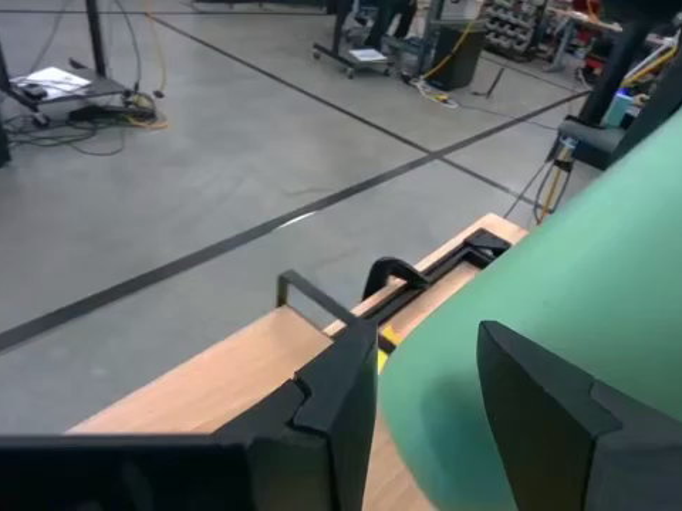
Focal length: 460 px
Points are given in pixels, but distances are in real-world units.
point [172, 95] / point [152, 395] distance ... 3.36 m
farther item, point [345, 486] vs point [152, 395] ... point [152, 395]
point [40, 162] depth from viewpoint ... 2.34 m
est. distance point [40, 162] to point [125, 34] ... 2.08 m
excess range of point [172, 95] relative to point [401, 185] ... 0.54 m
